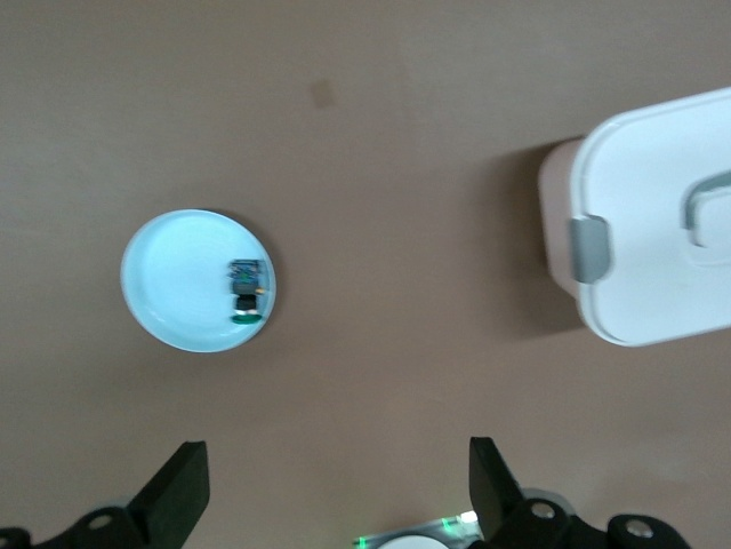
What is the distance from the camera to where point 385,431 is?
0.637 metres

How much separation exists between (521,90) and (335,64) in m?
0.226

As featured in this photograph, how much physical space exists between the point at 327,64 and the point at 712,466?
0.817 m

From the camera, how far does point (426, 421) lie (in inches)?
25.08

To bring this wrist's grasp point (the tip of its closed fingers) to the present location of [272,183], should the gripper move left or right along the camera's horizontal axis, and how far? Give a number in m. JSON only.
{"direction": "left", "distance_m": 0.108}

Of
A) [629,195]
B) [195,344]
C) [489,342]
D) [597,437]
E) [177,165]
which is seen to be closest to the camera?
[629,195]

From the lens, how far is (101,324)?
0.571 m

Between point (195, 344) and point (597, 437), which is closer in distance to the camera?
point (195, 344)

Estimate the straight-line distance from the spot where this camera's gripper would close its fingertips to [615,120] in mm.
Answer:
397

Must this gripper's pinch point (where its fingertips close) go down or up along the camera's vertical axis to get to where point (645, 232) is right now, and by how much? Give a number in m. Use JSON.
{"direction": "up", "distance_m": 0.107}

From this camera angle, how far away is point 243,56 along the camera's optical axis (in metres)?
0.505

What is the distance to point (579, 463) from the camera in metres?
0.671

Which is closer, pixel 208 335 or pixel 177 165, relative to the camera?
pixel 177 165

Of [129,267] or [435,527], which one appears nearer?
[129,267]

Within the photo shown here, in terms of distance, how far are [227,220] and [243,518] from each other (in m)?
0.447

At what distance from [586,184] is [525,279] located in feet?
0.667

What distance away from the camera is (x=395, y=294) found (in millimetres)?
587

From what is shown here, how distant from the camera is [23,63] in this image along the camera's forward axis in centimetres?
49.2

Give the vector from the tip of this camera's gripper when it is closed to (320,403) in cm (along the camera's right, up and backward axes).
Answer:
(-5.8, -11.1, -45.5)

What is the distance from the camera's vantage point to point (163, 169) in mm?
530

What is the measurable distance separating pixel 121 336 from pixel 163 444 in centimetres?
16.6

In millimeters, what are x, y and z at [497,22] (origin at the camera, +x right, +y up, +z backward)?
(150, 300, -513)

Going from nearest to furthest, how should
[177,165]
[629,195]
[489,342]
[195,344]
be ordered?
[629,195], [177,165], [195,344], [489,342]

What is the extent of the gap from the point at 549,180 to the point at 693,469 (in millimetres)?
543

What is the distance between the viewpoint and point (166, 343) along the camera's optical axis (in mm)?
582

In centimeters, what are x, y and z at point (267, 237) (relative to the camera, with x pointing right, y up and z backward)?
(-12.7, 5.3, -55.7)

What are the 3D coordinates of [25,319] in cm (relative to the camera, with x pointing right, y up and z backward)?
(-44.1, -5.2, -56.3)
